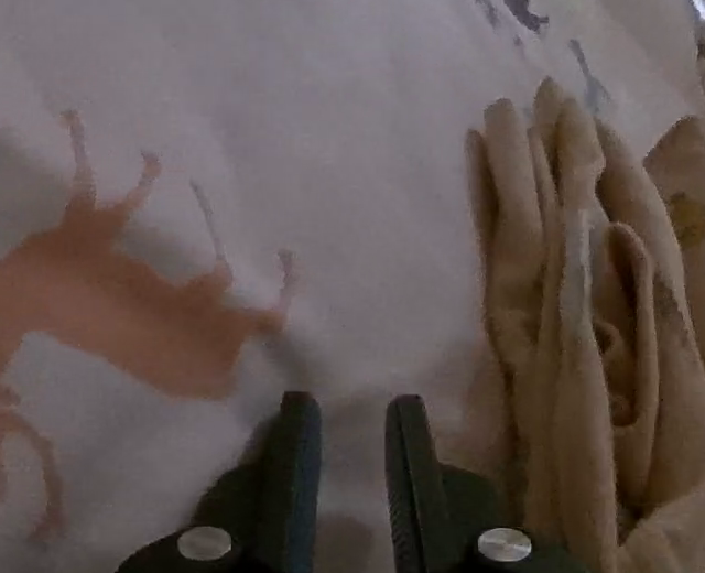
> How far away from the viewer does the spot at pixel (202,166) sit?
It's about 13.4 cm away.
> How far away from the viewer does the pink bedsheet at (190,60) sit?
It's about 14.6 cm away.
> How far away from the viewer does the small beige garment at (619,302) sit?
It's about 16.7 cm away.
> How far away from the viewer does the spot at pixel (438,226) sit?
It's about 18.8 cm away.
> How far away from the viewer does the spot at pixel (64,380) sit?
It's about 9.4 cm away.
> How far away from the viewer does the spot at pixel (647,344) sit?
It's about 15.1 cm away.
